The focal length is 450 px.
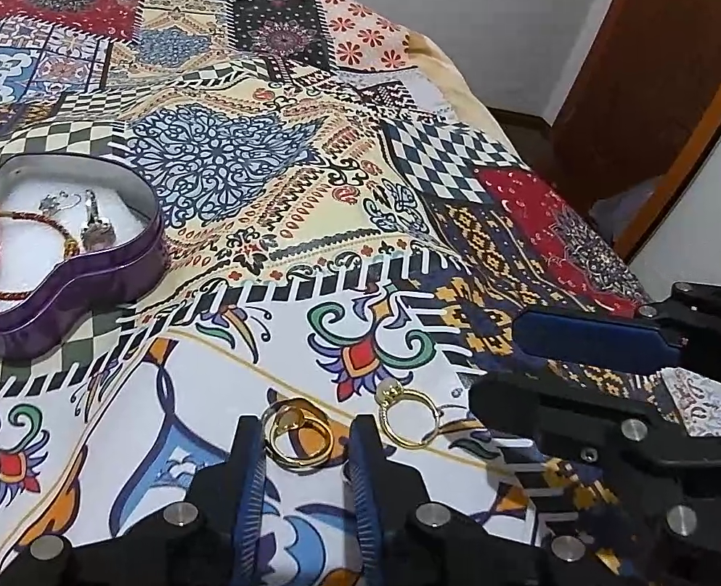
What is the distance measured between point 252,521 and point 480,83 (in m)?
2.033

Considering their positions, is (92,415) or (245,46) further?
(245,46)

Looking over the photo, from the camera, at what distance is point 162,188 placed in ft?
0.729

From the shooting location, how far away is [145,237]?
0.162m

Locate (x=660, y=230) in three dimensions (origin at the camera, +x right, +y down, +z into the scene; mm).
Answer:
(846, -184, 1040)

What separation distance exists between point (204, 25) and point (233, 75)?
331 millimetres

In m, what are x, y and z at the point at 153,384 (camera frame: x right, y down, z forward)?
(-0.066, 0.029, 0.129)

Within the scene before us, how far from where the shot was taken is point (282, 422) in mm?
132

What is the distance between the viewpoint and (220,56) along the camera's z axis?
1.530ft

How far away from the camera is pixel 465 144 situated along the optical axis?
362mm

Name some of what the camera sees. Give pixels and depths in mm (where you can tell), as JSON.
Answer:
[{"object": "wooden door", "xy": [692, 25]}, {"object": "purple heart-shaped tin", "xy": [68, 278], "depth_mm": 145}]

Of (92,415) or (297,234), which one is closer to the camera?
(92,415)

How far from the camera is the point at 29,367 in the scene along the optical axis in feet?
0.472

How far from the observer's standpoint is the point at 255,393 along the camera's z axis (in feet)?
0.444

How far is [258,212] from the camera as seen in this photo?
195 millimetres

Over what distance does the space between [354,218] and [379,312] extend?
0.159 ft

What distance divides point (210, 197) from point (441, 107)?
0.412 meters

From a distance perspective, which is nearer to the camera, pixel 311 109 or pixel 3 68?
pixel 311 109
